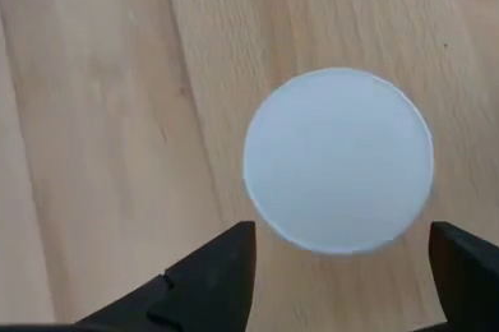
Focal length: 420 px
Estimate the distance between the camera and the white cap located at <338, 150>. It's 9.9cm away.
I need the width of the white cap located at <338, 150>. I'd estimate 4.5cm.
